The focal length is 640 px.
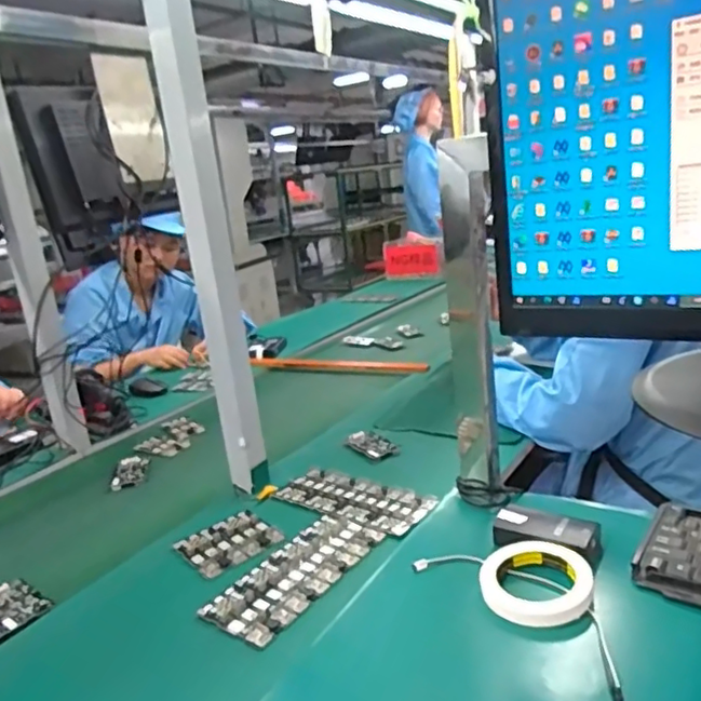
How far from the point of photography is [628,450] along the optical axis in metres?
1.085

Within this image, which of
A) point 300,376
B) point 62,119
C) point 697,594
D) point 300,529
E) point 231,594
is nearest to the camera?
point 697,594

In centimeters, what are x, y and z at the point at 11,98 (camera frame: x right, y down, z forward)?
(-59.4, -44.1, 112.9)

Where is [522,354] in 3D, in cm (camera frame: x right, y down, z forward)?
(38.0, 1.0, 142.1)

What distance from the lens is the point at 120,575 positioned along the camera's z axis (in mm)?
776

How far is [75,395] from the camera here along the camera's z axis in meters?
1.175

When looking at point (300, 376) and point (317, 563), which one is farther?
point (300, 376)

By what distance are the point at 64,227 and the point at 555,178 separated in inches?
38.77

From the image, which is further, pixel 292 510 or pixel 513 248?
pixel 292 510

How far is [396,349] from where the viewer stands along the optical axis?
1672 millimetres

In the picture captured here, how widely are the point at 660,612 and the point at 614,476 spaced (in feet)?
1.729

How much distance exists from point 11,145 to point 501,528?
985mm

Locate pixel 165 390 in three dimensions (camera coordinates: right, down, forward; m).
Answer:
(-0.436, 0.095, 1.520)

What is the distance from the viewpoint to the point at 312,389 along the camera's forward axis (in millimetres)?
1540

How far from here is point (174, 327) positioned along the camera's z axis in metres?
1.968

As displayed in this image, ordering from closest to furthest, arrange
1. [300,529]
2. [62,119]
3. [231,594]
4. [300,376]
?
[231,594] < [300,529] < [62,119] < [300,376]

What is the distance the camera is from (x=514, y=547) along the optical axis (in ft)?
2.208

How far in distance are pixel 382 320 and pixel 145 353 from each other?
2.246 feet

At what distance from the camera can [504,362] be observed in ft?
3.834

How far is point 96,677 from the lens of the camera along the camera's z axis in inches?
26.96

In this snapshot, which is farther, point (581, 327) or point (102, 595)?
point (102, 595)

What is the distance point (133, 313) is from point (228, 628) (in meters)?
1.168

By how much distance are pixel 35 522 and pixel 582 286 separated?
0.864 meters
